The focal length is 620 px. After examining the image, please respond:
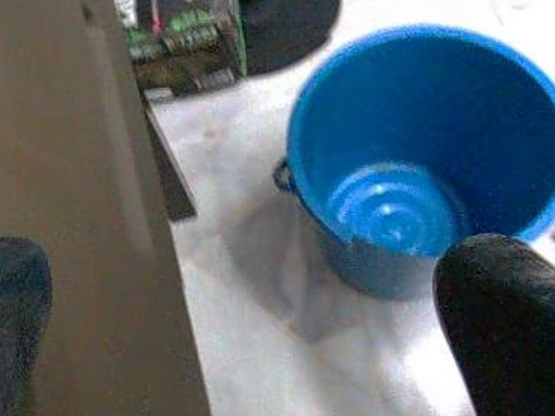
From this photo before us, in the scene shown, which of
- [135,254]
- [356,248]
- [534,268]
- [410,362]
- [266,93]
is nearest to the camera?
[534,268]

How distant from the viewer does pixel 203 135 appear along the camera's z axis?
35.50 inches

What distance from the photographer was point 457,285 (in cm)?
9.8

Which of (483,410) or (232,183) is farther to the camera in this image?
(232,183)

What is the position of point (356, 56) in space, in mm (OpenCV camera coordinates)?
(80, -158, 670)

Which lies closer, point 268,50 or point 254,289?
point 254,289

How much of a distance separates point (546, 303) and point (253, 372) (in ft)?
2.35

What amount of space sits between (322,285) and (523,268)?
72.4 cm

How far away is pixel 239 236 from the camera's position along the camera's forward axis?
838 mm

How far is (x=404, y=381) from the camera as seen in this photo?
0.75 m

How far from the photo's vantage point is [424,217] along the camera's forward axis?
2.717ft

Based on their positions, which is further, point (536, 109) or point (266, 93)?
point (266, 93)

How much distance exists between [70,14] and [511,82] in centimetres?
51.5

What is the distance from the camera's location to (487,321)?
89 mm

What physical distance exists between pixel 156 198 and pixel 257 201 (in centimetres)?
57.9

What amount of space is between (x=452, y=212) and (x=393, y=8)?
34.9 cm

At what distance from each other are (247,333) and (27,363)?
0.70m

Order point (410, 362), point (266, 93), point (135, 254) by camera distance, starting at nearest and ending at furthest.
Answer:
point (135, 254) → point (410, 362) → point (266, 93)

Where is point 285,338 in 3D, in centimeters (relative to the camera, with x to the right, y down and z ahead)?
(0.8, 16.5, 77.9)

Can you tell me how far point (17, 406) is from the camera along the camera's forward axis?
0.09 m

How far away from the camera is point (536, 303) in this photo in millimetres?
78

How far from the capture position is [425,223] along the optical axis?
82.5cm

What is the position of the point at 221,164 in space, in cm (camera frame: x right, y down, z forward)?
(-8.2, -6.2, 88.2)
